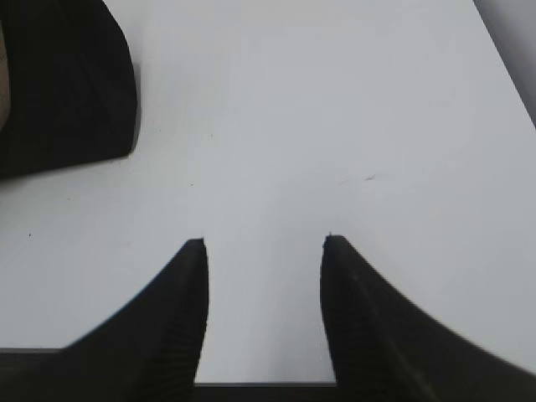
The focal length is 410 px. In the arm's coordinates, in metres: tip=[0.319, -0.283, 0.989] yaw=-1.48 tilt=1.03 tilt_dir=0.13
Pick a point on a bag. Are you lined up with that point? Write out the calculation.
Bag: at (68, 84)
Spot straight below the gripper: (279, 388)
Error right in the picture ≈ -0.175 m
Error up in the picture ≈ 0.233 m
Picture right, in the arm's axes = (cos(yaw), sin(yaw)) = (cos(-1.48), sin(-1.48)) = (0.091, -0.996)
Picture up, in the arm's axes = (-sin(yaw), cos(yaw)) = (0.996, 0.091)
Move = error right · picture right + error up · picture up = -0.175 · (0.091, -0.996) + 0.233 · (0.996, 0.091) = (0.216, 0.196) m
Target = tip + move = (0.319, -0.283) + (0.216, 0.196) = (0.535, -0.087) m
Length of the move = √(0.216² + 0.196²) = 0.292 m
Lined up (within 0.02 m)? 0.292 ≥ 0.02, so no
